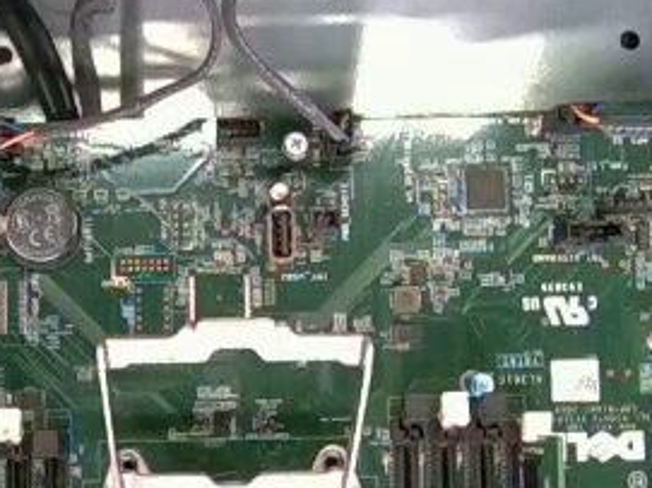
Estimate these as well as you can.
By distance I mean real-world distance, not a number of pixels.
distance from pixel column 37, row 330 to pixel column 87, row 183	4.3 cm.
pixel column 87, row 183 distance from lens	26.2 cm.
pixel column 92, row 152 camera depth	26.4 cm.
viewer distance to pixel column 37, row 330	25.3 cm.
